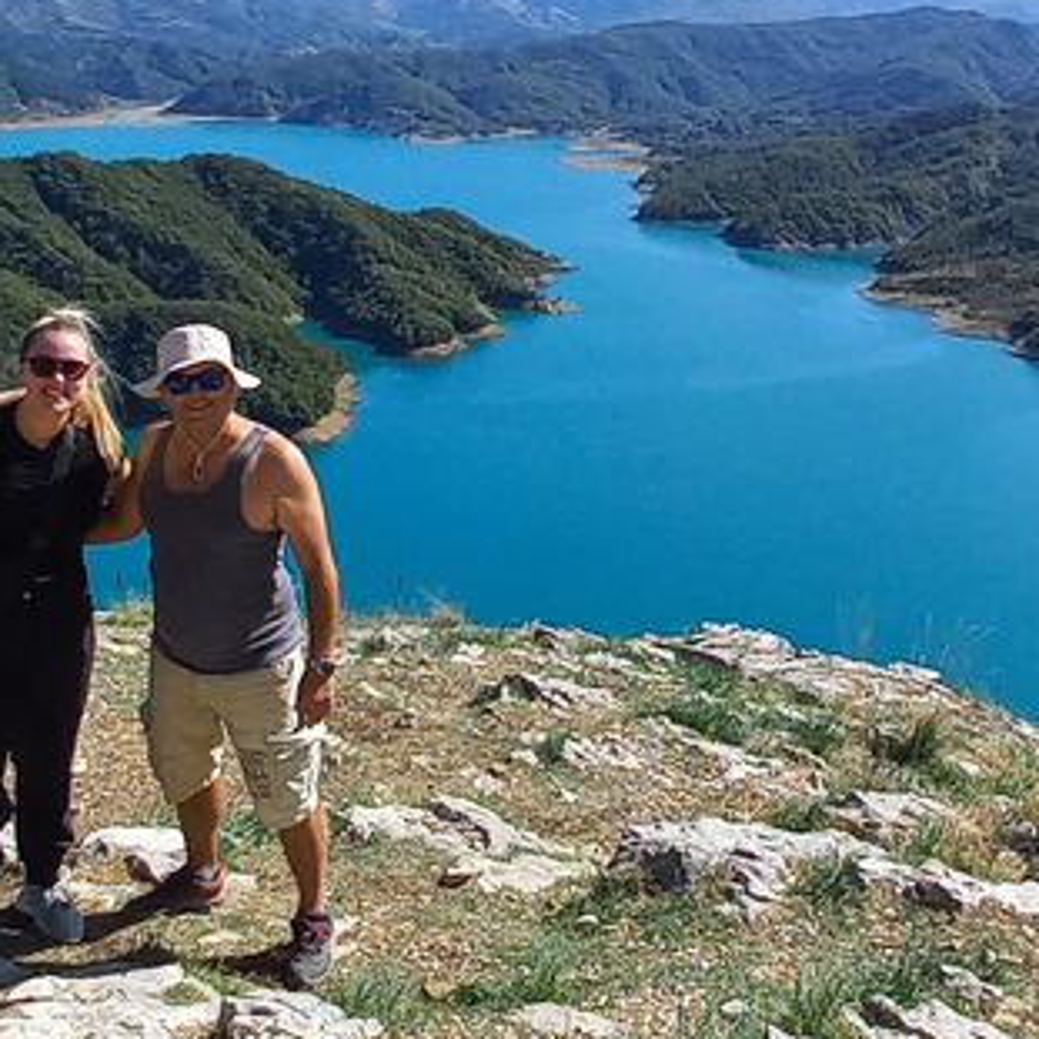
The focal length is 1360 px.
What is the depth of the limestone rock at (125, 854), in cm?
466.4
